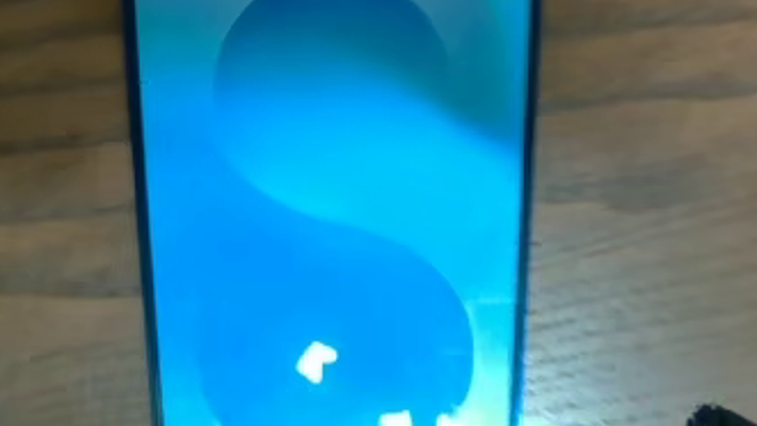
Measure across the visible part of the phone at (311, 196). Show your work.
True span ≈ 7.7 cm
Edges: (138, 196), (529, 196)
Apparent span = 529 - 138 = 391 px
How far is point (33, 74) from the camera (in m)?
0.15
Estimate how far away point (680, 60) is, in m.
0.15
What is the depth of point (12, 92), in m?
0.15
